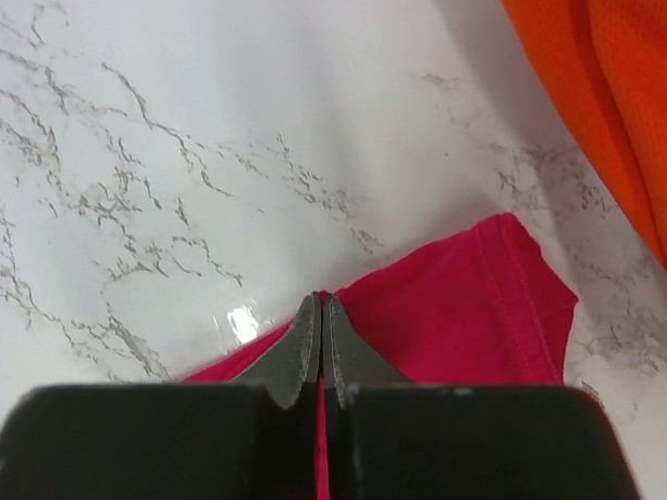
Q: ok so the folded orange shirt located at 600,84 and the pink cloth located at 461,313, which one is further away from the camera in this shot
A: the pink cloth
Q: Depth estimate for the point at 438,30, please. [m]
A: 0.148 metres
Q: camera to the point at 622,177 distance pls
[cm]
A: 10.8 centimetres
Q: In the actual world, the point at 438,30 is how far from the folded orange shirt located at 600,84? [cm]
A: 6.5 centimetres
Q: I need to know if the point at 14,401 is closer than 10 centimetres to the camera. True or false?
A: false
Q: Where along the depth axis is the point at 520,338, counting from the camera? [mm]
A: 143 millimetres
